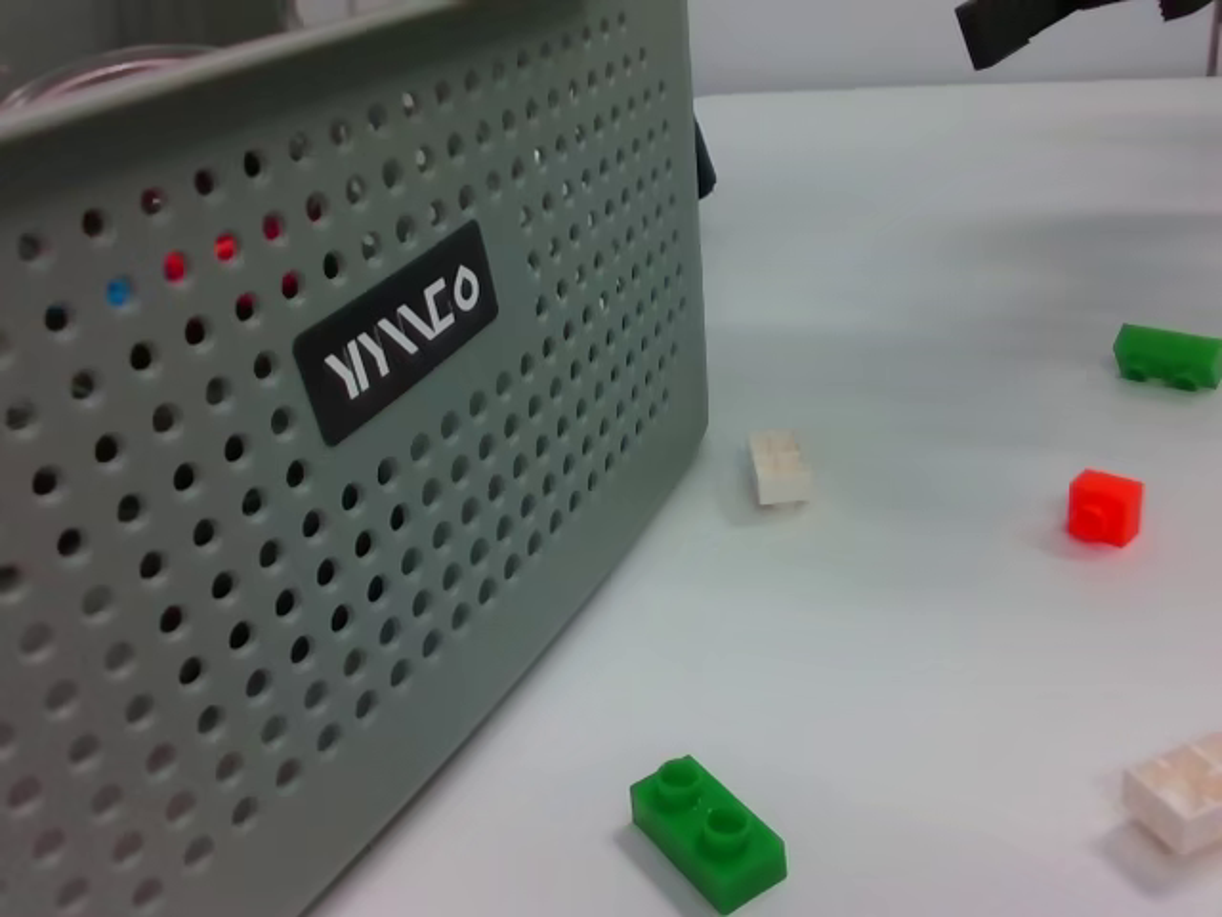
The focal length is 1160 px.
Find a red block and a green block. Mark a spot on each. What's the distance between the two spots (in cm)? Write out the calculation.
Red block: pixel (1104, 501), depth ≈ 30.9 cm
Green block: pixel (707, 831), depth ≈ 22.4 cm
Gap in the image plane ≈ 12.8 cm
Depth gap = 30.9 − 22.4 = 8.5 cm
Total distance = √(gap in the image plane² + depth gap²) = √(12.8² + 8.5²) = 15.4 cm
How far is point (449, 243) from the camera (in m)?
0.232
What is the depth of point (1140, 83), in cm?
75.9
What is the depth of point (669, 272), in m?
0.331
